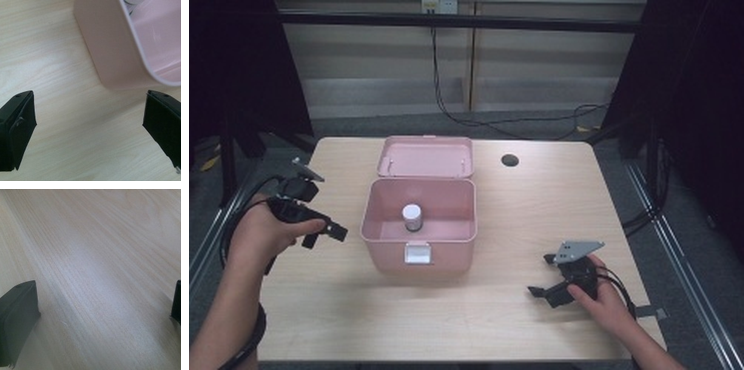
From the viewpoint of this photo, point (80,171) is 234 millimeters away.
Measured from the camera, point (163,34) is 278 millimeters away.
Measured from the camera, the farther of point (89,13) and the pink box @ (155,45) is the pink box @ (155,45).
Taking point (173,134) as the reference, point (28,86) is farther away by 140 millimeters.
